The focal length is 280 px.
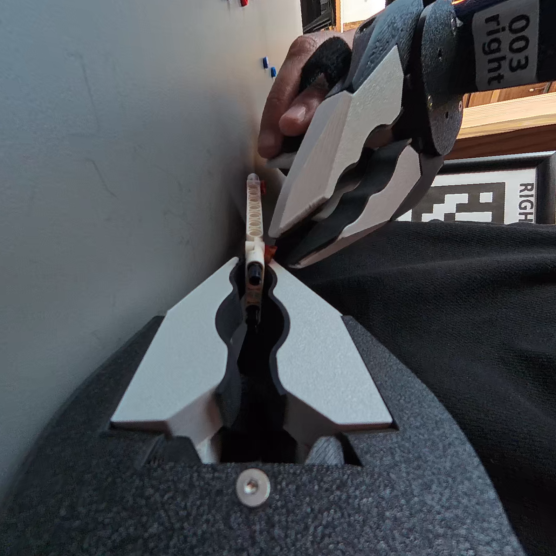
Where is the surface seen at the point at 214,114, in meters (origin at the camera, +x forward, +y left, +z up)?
(0.155, 0.036, 0.088)

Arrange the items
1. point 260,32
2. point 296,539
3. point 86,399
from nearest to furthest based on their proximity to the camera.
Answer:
point 296,539 → point 86,399 → point 260,32

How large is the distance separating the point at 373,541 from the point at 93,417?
6.0 centimetres

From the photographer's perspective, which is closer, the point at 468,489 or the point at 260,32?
the point at 468,489

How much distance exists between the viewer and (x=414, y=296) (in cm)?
20.4

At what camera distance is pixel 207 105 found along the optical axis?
0.147m

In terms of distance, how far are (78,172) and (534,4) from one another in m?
0.202

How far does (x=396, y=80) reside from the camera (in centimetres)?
14.0

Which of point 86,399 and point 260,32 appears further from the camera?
point 260,32

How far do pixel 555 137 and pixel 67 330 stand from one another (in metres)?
0.883

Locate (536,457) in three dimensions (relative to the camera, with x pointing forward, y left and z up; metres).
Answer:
(0.131, -0.113, -0.080)

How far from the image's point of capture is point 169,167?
0.114 m

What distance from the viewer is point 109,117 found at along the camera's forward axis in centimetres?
8.5

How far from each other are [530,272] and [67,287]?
0.259 meters

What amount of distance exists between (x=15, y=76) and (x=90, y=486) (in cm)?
8.7

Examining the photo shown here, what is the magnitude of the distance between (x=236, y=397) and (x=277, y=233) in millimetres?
64

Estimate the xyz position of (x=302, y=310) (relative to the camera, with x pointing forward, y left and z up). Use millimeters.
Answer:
(100, -8, -12)

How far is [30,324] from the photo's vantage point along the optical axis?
0.195 ft

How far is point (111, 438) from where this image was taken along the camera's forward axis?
0.185 ft

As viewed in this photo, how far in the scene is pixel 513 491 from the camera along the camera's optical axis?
14.5cm

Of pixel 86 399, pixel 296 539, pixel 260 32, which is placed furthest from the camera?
pixel 260 32

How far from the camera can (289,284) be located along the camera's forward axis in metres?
0.114
